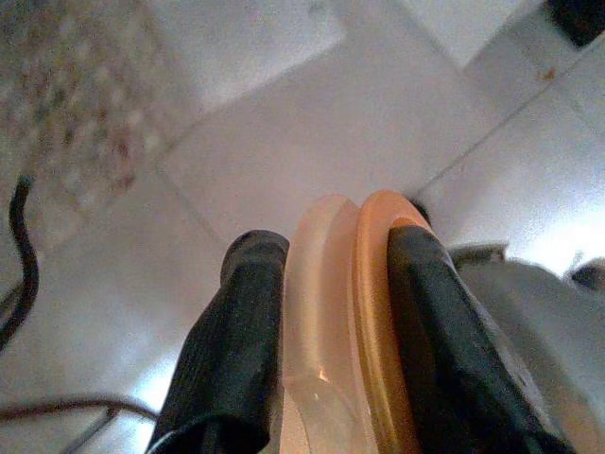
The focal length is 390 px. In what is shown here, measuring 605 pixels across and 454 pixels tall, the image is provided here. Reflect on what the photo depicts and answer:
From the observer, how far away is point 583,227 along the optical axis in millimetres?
584

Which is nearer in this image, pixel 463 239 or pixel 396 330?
pixel 396 330

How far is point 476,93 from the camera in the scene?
58.5 centimetres

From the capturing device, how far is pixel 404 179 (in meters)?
0.603

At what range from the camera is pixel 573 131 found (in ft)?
1.893

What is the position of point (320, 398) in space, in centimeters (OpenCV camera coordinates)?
(0.3, 3.0, 6.7)

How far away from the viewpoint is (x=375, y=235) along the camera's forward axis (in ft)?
0.296

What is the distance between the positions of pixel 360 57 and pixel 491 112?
21.8 centimetres

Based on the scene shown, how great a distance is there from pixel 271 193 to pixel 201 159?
0.131 meters

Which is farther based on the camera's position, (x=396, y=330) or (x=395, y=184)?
(x=395, y=184)

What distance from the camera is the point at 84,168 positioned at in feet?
2.153

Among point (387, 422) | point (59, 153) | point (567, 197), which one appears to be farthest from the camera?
point (59, 153)

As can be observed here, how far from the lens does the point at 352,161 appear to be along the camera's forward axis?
61.0 centimetres

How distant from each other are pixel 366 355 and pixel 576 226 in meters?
0.658

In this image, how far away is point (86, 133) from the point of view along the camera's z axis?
2.138 feet

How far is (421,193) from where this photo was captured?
60.2 centimetres

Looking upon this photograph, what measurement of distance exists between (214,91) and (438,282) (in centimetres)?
62.7

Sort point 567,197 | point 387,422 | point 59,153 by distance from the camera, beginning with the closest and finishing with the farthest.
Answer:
point 387,422 < point 567,197 < point 59,153

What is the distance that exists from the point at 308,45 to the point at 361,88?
108mm

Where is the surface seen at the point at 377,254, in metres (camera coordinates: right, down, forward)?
(0.016, 0.006, 0.084)

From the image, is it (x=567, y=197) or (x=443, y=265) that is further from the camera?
(x=567, y=197)

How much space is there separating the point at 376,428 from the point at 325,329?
0.018 m

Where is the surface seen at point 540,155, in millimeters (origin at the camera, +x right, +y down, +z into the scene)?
(359, -109, 584)
